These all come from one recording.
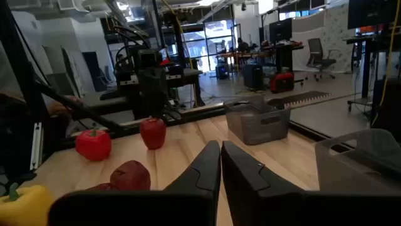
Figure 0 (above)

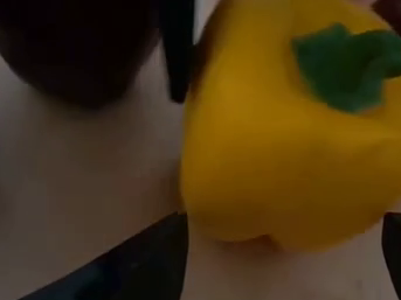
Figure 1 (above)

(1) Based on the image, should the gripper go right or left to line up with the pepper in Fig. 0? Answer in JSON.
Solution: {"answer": "left"}
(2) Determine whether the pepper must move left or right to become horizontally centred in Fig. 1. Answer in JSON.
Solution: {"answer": "left"}
